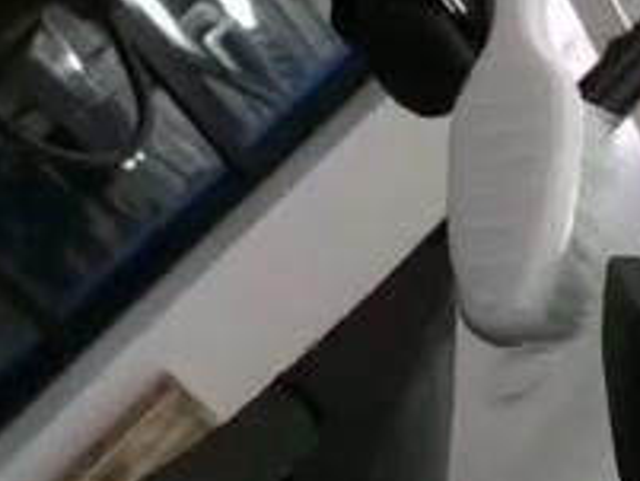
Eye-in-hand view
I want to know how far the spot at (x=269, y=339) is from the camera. approx. 3.71 m
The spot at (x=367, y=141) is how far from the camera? approx. 3.73 m
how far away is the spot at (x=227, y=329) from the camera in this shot approx. 3.68 m
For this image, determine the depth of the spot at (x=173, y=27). approx. 3.54 m
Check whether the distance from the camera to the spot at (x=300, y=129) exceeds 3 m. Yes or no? yes
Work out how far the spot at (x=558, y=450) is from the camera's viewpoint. approx. 3.68 m
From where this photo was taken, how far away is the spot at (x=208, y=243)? approx. 3.69 m
